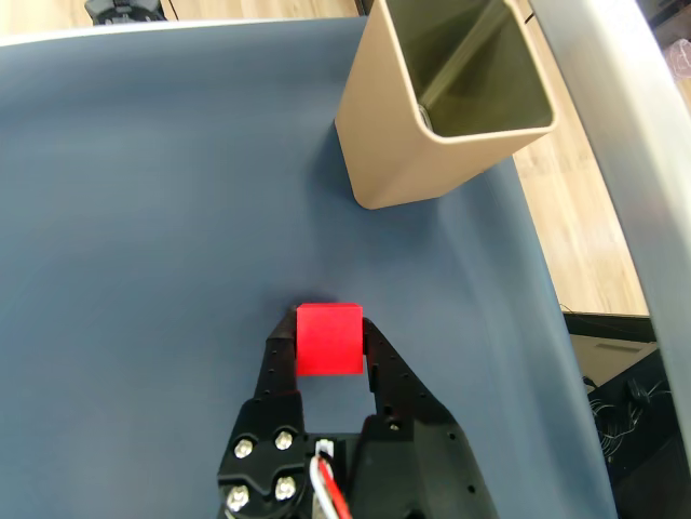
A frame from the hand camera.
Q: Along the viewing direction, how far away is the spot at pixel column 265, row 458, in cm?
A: 7.5 centimeters
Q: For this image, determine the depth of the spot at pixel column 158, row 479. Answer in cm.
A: 14.4 centimeters
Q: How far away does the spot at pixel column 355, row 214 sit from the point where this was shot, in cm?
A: 18.9 centimeters
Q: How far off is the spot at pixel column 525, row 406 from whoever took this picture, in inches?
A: 7.6 inches
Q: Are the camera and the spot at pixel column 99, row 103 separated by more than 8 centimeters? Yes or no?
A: yes
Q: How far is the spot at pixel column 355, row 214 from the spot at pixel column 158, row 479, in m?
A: 0.194 meters
